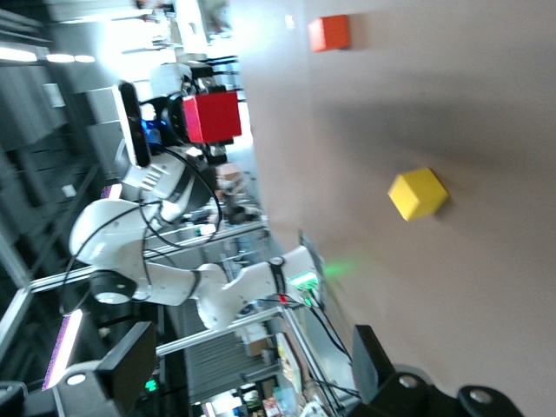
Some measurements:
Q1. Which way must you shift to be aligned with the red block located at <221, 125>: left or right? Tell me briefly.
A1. My answer: left.

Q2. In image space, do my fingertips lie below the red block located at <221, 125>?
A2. Yes.

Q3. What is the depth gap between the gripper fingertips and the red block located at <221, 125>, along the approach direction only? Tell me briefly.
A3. The red block located at <221, 125> is 27.5 centimeters ahead.

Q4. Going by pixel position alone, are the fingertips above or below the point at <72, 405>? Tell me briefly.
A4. In the image, the fingertips are above the point at <72, 405>.

